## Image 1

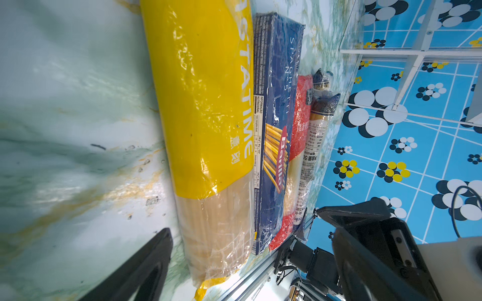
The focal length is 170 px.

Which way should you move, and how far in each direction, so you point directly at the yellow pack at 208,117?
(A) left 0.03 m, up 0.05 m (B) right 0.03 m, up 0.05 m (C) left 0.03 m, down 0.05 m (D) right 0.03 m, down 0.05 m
A
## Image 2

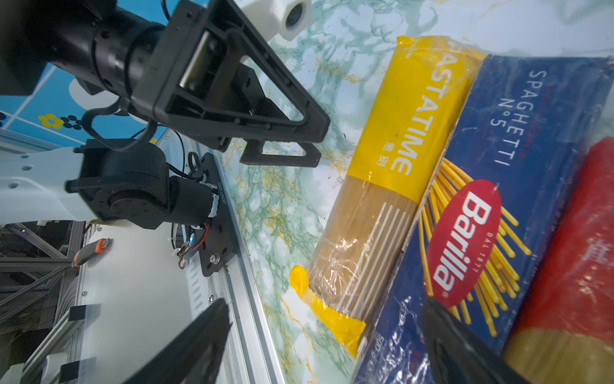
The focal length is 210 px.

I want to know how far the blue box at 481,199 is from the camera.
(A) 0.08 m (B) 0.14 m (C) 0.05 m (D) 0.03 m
B
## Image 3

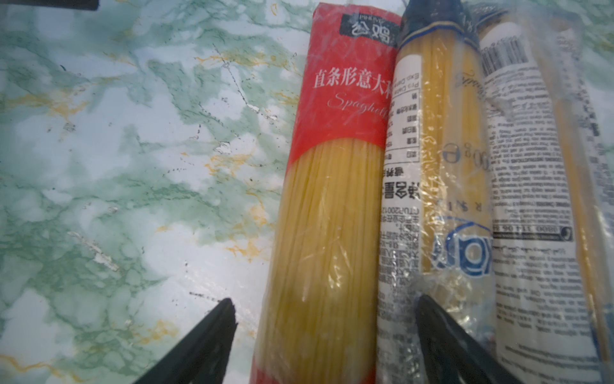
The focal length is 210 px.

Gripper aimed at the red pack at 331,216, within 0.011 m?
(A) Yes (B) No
B
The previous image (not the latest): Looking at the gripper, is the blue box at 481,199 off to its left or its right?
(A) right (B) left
A
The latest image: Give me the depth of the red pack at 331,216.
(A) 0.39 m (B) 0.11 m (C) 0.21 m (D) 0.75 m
B
